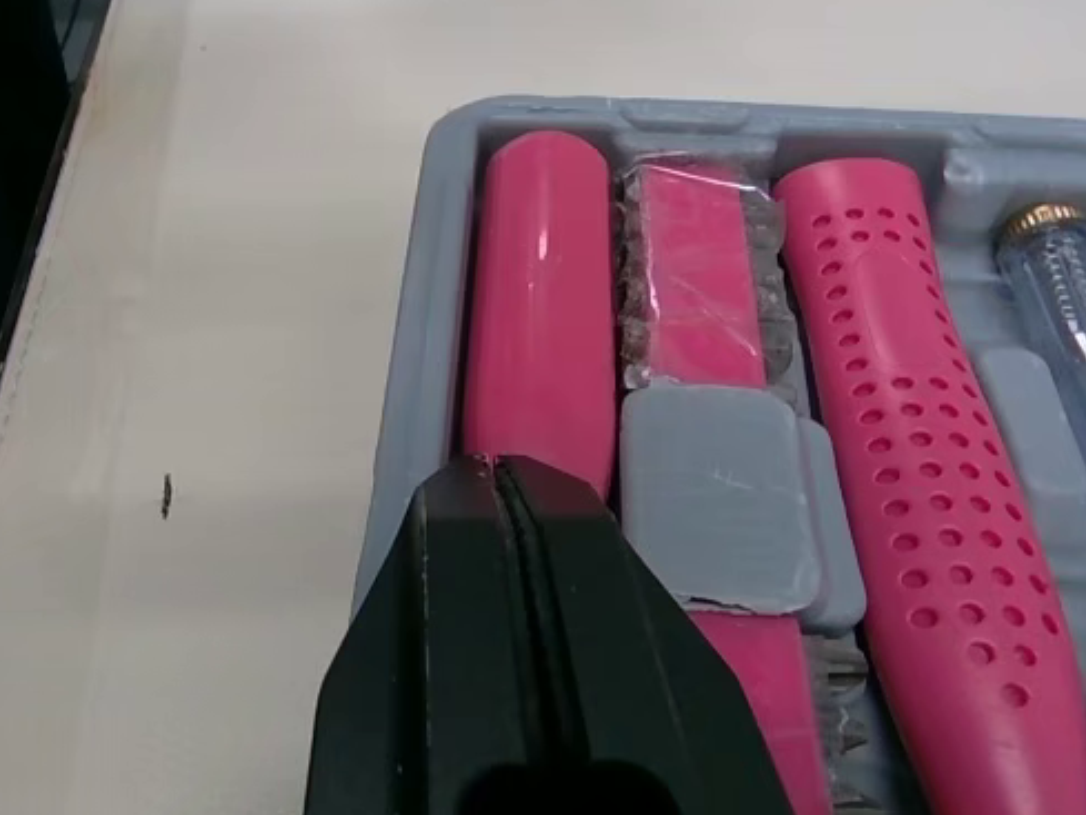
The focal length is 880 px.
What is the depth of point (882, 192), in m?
0.131
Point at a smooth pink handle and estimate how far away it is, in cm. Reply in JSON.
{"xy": [536, 309], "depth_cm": 12.0}
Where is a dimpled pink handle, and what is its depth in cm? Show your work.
Position in the image: (898, 509)
Edge pixels: (854, 535), (1018, 486)
Size in pixels = sqrt((1018 - 854)**2 + (535 - 486)**2) = 171 px
True size ~ 2.1 cm
Depth = focal length * true size / size in pixels = 880 * 2.1 / 171 = 10.8 cm
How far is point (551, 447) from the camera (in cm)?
10.9
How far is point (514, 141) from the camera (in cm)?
14.0
